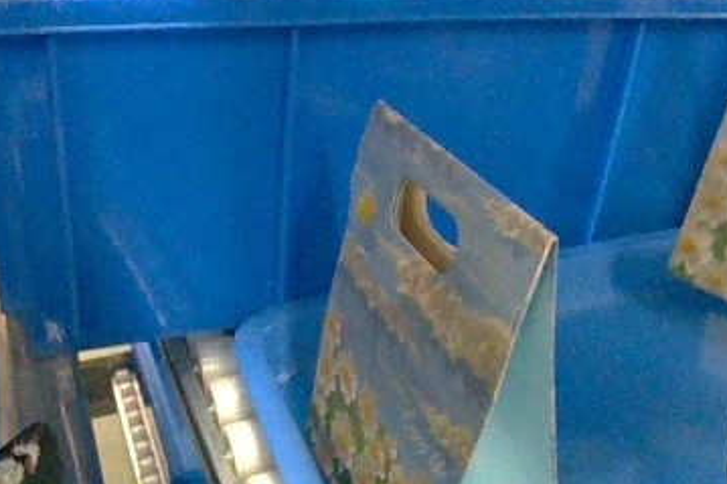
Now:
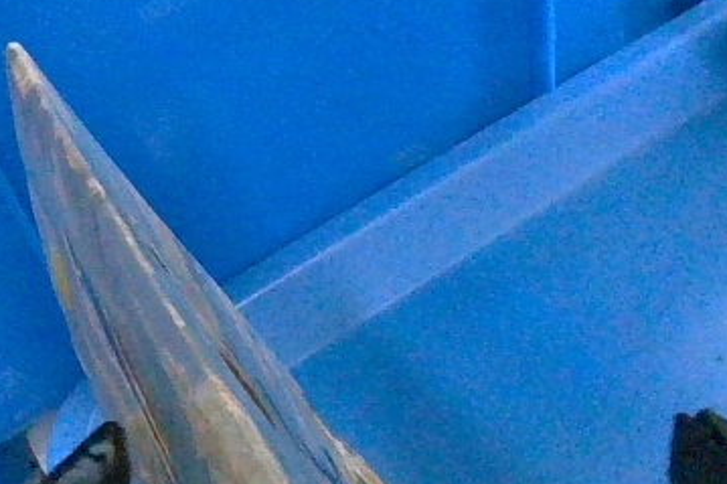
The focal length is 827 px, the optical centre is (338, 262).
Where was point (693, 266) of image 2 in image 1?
[644, 367]
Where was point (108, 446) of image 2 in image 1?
on the gripper
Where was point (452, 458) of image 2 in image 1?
hidden
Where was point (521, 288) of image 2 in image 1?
hidden
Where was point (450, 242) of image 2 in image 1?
hidden
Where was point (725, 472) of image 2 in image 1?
on the gripper
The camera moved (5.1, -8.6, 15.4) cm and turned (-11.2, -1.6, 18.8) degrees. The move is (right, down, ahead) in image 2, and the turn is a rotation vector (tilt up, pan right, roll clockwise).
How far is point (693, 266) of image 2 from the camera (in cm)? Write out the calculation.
Same point in image 1: (644, 367)
Lens distortion: small
With the camera's turn undone = (644, 367) rotated by (11.2, 1.6, -18.8) degrees = (664, 98)
Disparity in y = 98 - 266 = -168 px
Pixels from centre = 98 - 262 = -164 px
Depth = (focal length * move down - pixels from centre * move ahead) / disparity = (827 * (-8.6) - (-164) * 15.4) / (-168) = (-7112.2 - (-2525.6)) / (-168) = -4586.6 / (-168) = 27.3 cm
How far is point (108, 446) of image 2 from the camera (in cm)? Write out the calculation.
Same point in image 1: it moves with the camera, so can't triangulate
Estimated depth ≈ 9.2 cm
